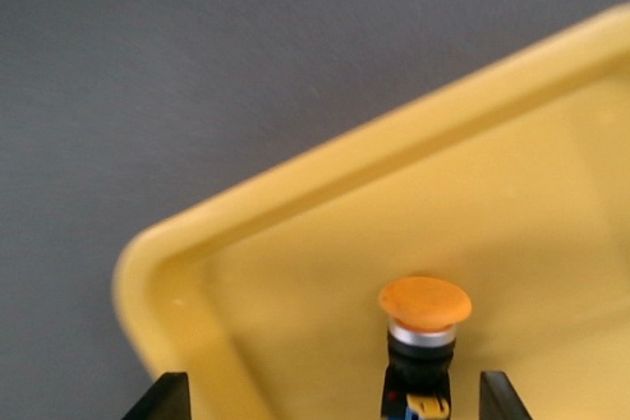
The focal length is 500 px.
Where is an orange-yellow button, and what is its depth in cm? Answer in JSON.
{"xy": [426, 303], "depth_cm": 20.7}
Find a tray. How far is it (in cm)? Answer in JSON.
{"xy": [576, 181], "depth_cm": 20.9}
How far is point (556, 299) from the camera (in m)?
0.22
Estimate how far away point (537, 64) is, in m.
0.18
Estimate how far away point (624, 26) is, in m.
0.17
